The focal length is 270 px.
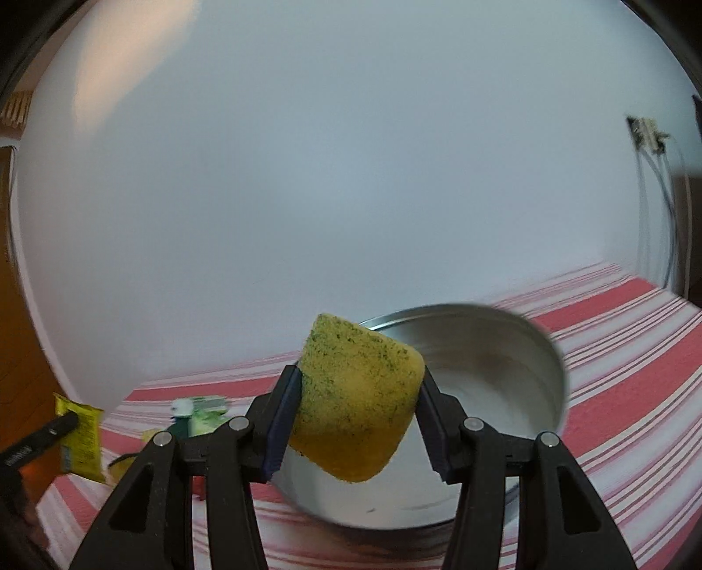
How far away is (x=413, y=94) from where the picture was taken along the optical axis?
0.943ft

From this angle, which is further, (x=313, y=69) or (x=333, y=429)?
(x=313, y=69)

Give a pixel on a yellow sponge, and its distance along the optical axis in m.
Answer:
[358,395], 0.103 m

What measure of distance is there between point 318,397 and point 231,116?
1.337 ft

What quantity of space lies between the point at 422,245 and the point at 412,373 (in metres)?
0.297

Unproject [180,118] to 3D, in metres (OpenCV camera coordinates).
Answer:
(-0.286, -0.295, 0.313)

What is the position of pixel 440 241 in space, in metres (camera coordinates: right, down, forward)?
(0.130, -0.074, 0.366)

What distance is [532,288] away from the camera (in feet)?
1.185

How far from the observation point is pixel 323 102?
0.987ft

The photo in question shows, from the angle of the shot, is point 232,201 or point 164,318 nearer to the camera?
point 232,201

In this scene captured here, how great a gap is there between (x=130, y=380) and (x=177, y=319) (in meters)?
0.400

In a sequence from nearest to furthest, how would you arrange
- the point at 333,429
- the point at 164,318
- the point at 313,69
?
the point at 333,429 < the point at 313,69 < the point at 164,318

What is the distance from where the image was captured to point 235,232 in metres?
0.382

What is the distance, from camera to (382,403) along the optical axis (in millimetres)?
101

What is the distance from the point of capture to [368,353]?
10.7 cm

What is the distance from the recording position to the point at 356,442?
100mm

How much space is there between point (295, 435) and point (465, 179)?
0.366 metres

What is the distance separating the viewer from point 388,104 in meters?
0.297
